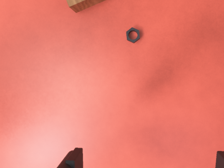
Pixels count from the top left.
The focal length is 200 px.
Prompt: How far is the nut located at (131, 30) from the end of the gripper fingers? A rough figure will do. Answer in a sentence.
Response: It measures 0.12 metres.

